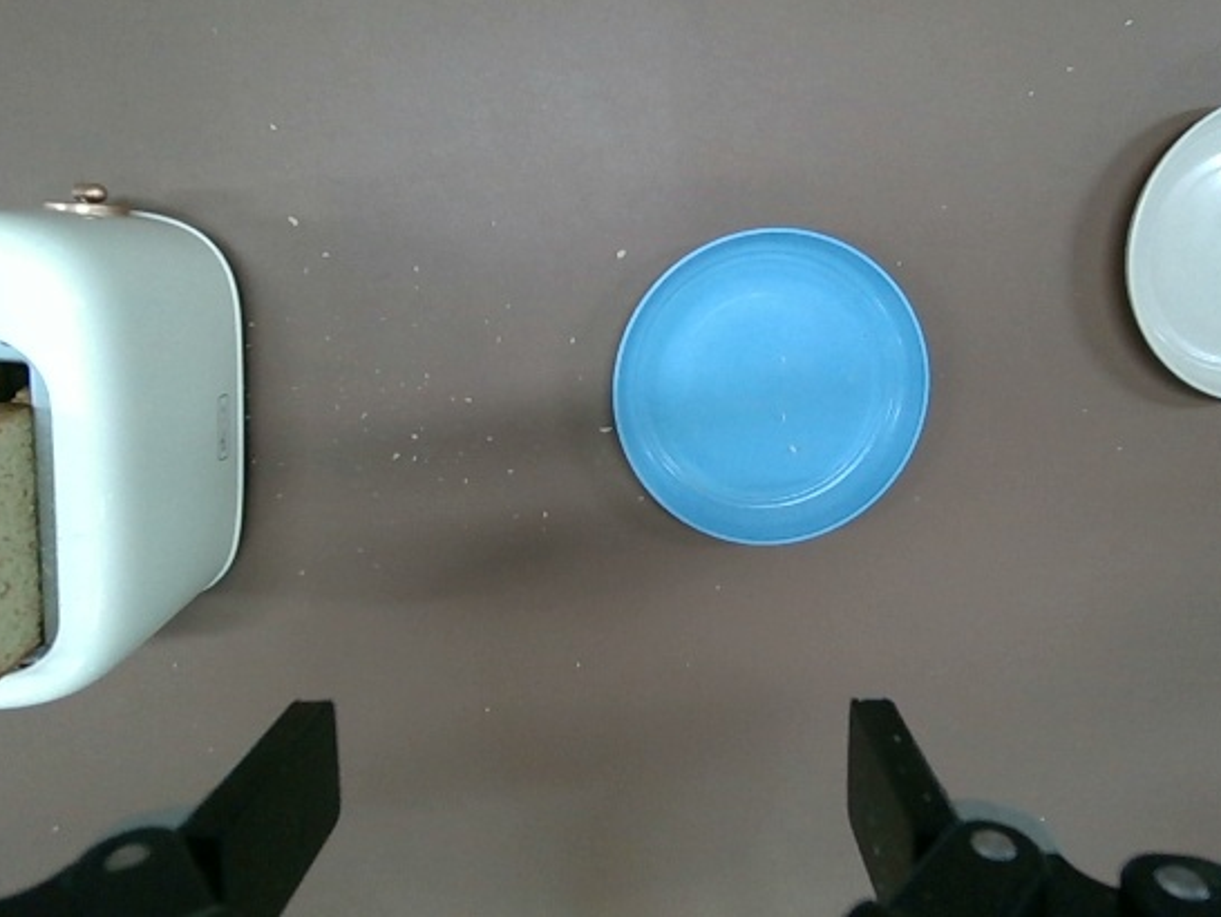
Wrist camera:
In order to be centred horizontally, the white toaster would have to be shifted to the right.
the depth move for the blue plate at x=770, y=370 to reach the white toaster, relative to the camera, is closer
compared to the white toaster, the blue plate at x=770, y=370 is more to the right in this shot.
